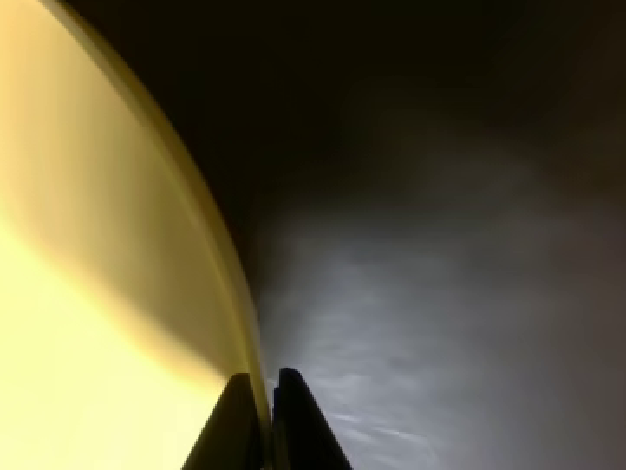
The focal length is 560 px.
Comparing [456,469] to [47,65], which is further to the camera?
[456,469]

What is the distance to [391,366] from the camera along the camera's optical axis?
14.0cm

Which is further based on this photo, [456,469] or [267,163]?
[456,469]

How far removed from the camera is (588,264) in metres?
0.130

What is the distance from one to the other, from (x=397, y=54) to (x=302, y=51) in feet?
0.065

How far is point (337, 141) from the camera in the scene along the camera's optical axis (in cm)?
12.4

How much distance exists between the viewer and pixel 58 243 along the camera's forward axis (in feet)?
0.405

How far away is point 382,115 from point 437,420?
76 millimetres

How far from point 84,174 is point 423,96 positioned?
0.248 ft

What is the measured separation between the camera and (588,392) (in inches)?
5.45

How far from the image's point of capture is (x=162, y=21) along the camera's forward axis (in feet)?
0.390

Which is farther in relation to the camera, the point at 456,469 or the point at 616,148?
the point at 456,469

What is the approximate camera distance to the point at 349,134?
12.4 cm

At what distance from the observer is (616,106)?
0.391 ft

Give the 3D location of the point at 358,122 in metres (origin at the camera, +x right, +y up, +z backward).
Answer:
(0.009, 0.024, -0.123)

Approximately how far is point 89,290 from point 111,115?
0.131 ft

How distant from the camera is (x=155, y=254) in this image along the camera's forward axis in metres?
0.122

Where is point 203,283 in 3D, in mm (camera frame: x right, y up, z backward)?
(-24, -11, -122)

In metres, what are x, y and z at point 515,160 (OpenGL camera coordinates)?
(0.043, 0.016, -0.124)

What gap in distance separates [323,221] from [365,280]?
0.017 meters
